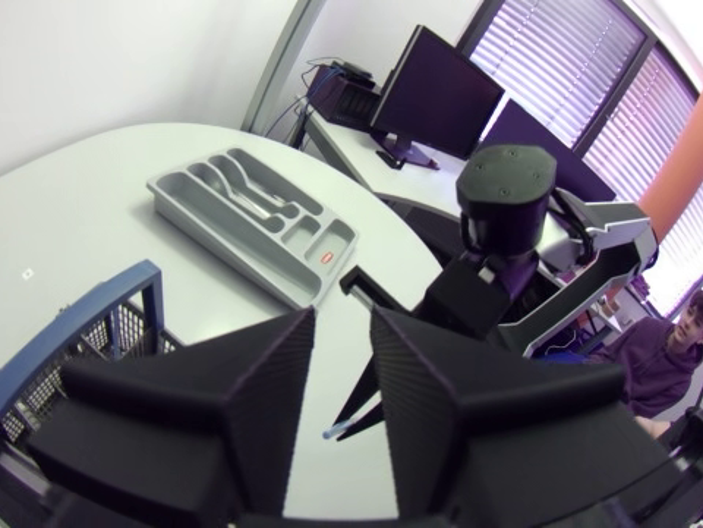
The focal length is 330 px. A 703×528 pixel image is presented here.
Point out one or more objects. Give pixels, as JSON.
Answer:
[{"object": "grey drawer organizer", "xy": [257, 213]}]

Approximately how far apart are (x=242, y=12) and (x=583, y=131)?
2408 millimetres

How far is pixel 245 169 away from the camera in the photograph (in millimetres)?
705

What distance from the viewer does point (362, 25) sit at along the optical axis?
1.653 metres

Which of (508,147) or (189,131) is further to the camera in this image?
(189,131)

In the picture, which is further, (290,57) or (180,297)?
(290,57)

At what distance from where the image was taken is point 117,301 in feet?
0.567

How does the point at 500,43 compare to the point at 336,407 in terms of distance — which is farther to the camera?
the point at 500,43

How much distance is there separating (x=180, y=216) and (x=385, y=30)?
1862 mm

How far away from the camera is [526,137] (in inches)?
58.53

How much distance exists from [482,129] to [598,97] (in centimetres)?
130.1

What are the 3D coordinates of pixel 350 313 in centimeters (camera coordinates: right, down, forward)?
(-0.1, 8.7, 58.2)

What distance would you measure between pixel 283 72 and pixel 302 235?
52.0 centimetres

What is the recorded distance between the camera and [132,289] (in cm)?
18.6

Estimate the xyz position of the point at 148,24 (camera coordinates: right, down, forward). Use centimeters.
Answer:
(-46.6, -53.9, 50.4)

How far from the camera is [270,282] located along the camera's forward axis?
48.4 centimetres

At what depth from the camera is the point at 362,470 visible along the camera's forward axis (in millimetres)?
378

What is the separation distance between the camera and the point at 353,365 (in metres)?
0.500
